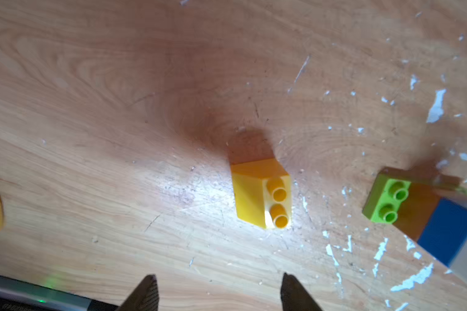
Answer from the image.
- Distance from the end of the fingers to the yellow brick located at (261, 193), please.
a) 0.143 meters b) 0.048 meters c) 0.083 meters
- b
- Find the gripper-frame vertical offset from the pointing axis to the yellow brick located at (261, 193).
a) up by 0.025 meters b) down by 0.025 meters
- a
